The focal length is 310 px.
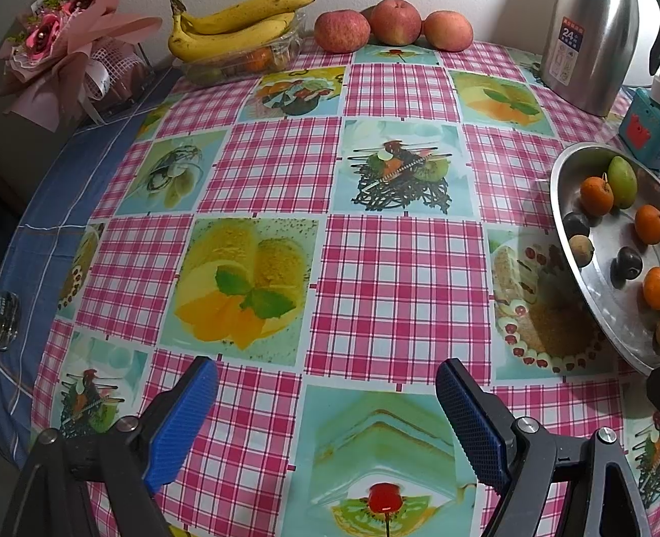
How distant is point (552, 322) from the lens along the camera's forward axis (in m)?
0.184

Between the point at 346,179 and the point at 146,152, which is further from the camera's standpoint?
the point at 146,152

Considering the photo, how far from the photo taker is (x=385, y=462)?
15.9cm

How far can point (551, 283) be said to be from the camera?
0.643ft

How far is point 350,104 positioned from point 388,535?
1.238ft

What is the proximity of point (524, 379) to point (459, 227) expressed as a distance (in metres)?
0.124

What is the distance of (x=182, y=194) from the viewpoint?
11.12 inches

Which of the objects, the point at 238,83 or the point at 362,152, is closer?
the point at 362,152

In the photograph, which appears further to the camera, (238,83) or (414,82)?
(238,83)

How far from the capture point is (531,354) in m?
0.177

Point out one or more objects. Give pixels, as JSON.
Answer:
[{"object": "pink bouquet", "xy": [66, 38]}]

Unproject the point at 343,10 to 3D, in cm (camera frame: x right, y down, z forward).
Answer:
(2.1, -36.5, 32.9)

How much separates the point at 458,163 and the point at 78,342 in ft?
1.306

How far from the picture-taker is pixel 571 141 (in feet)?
0.831

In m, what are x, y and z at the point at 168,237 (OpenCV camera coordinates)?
(-0.150, -0.029, 0.261)

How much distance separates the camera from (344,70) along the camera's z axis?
0.341 m

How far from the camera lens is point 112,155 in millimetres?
350

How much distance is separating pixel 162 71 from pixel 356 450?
0.675 m
